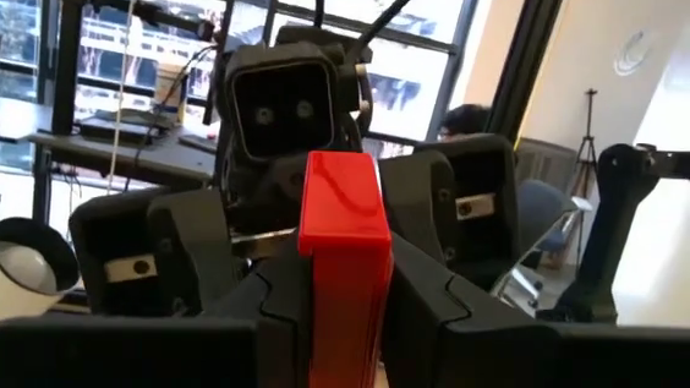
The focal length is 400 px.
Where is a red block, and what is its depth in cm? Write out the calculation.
Position in the image: (343, 229)
Edge pixels: (313, 269), (390, 269)
Span in the image = 390 - 313 = 77 px
Real span ≈ 1.5 cm
Depth = focal length × real span / span in the image = 400 × 1.5 / 77 = 7.8 cm
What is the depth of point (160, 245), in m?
0.151
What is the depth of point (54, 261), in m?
0.469
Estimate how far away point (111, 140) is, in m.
1.003
